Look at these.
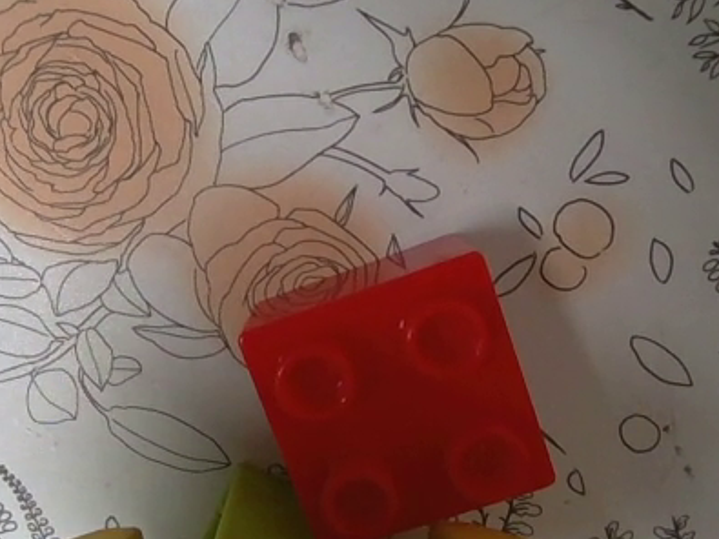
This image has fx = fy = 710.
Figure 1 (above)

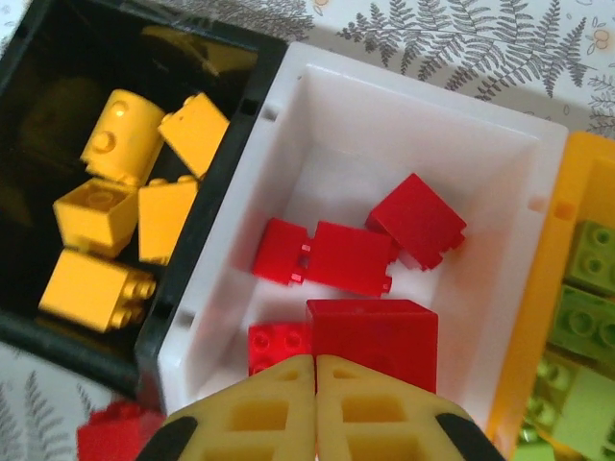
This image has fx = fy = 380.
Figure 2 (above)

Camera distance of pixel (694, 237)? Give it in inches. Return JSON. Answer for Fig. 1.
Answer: {"estimate_in": 4.2}
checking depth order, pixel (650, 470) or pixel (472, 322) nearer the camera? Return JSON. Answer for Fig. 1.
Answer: {"estimate": "pixel (472, 322)"}
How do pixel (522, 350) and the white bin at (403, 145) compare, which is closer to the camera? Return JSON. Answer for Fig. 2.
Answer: {"estimate": "pixel (522, 350)"}
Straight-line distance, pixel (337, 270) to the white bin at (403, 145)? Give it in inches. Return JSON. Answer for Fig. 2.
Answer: {"estimate_in": 2.8}
